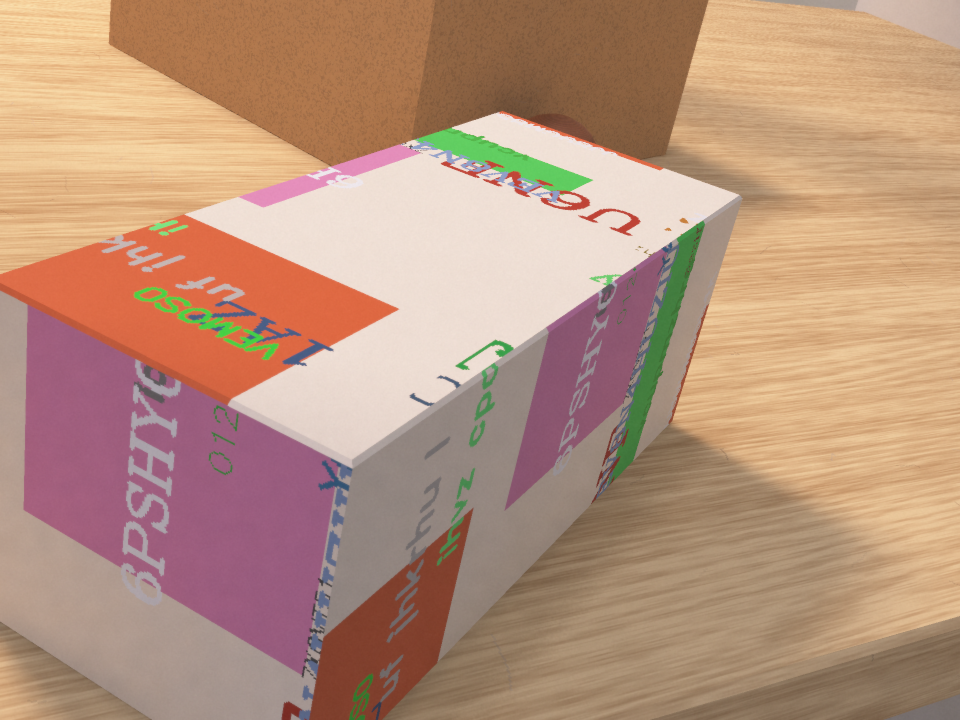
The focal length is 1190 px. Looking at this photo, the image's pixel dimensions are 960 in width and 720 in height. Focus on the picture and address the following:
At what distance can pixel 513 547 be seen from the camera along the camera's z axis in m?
0.253

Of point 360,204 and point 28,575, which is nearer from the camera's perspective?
point 28,575

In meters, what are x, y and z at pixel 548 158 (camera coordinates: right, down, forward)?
(0.018, -0.052, 0.308)

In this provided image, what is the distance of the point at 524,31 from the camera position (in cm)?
46.4

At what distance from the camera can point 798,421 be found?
0.362 metres

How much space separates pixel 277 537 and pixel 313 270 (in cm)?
6.0

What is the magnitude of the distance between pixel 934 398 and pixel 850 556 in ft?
0.382

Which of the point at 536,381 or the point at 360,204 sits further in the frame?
the point at 360,204

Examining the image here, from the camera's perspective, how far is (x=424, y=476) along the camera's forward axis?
0.192 m

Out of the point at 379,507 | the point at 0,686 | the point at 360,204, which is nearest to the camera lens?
the point at 379,507

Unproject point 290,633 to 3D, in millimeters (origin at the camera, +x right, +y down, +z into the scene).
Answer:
(-30, 43, 185)

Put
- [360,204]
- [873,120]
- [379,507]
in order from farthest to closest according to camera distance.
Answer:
1. [873,120]
2. [360,204]
3. [379,507]

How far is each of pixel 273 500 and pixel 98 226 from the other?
0.239 meters

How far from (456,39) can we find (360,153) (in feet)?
0.196

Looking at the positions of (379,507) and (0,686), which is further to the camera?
(0,686)

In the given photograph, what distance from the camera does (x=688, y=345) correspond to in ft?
1.067

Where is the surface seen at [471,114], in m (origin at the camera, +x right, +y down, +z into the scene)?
(-0.003, -0.096, 0.463)

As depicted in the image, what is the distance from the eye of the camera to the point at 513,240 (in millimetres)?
253

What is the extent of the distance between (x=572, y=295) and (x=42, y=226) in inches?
8.53

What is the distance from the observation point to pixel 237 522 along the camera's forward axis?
0.183m

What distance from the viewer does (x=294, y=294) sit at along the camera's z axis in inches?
8.28

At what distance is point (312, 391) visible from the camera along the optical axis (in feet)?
0.598

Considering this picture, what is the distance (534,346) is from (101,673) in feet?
0.320
